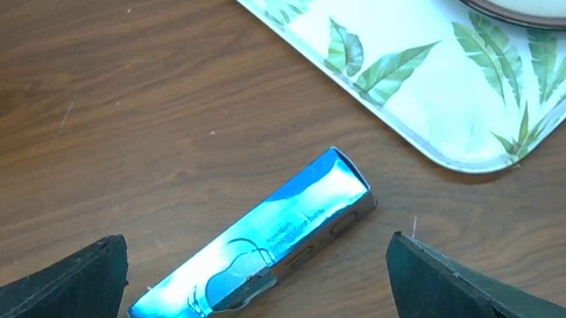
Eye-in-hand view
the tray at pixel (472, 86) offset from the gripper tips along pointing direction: 183mm
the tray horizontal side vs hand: Right
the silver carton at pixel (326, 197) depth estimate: 297mm
